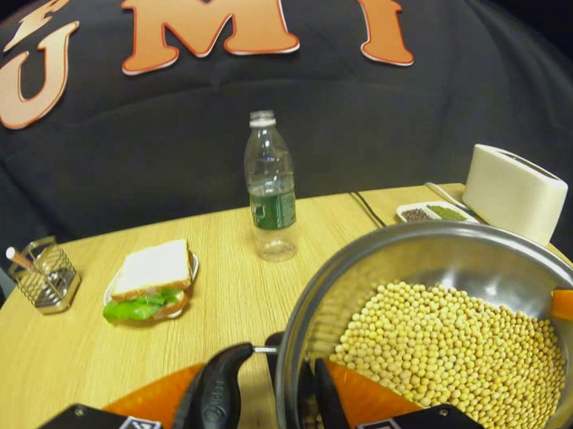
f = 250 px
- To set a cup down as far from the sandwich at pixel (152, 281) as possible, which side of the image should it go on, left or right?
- right
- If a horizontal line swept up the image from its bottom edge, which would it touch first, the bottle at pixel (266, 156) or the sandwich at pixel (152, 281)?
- the sandwich
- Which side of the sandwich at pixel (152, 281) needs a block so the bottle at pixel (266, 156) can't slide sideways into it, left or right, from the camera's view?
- right
